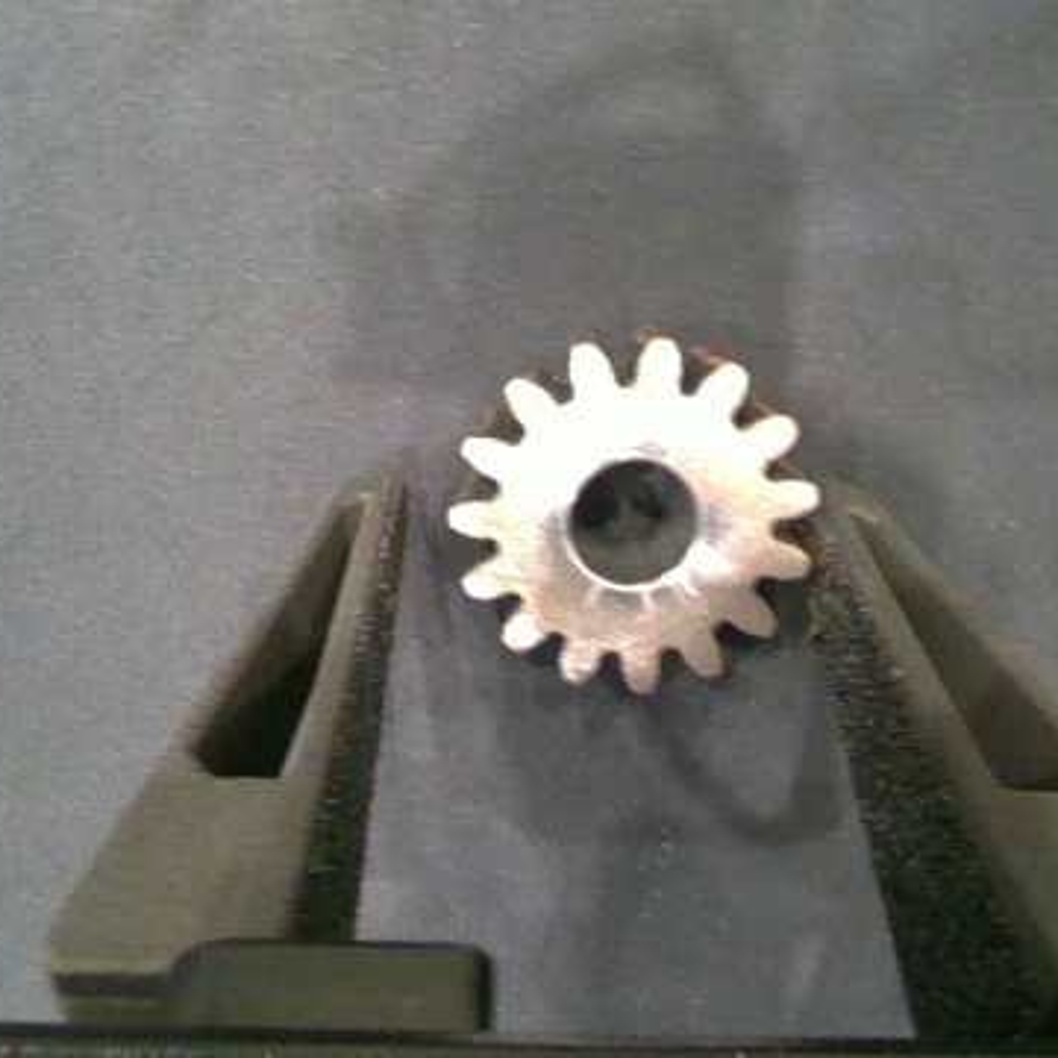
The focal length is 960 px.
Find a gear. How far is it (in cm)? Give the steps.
Pixel: (648, 427)
Edge pixels: (613, 653), (656, 338)
Size in pixels = sqrt((656 - 613)**2 + (653 - 338)**2) = 318 px
True size ~ 4.1 cm
Distance from the camera = focal length * true size / size in pixels = 960 * 4.1 / 318 = 12.4 cm
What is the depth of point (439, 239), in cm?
13.0
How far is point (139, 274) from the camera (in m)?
0.133
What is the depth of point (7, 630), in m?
0.148
